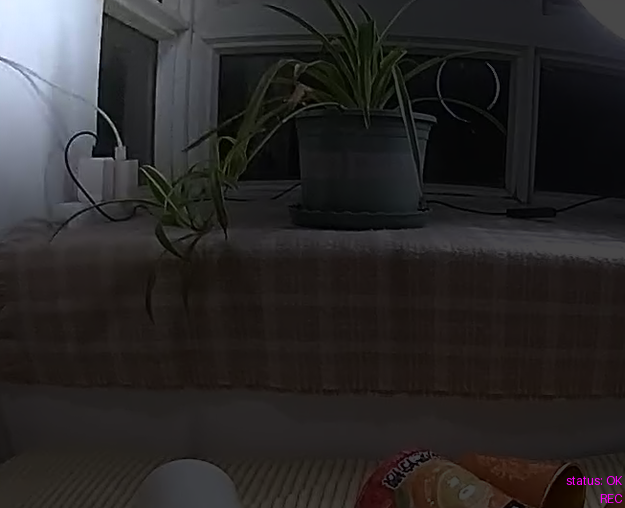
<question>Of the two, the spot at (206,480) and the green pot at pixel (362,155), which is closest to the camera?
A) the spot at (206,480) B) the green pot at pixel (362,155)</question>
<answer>A) the spot at (206,480)</answer>
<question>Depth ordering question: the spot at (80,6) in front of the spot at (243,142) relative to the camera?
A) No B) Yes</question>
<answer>A) No</answer>
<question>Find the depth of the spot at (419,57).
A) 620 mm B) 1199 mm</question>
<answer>B) 1199 mm</answer>
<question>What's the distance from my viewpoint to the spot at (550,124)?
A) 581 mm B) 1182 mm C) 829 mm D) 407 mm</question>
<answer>B) 1182 mm</answer>
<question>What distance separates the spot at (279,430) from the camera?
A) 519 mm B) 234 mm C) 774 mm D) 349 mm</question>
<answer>A) 519 mm</answer>
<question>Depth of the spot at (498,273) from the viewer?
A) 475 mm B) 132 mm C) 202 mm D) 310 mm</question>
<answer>A) 475 mm</answer>
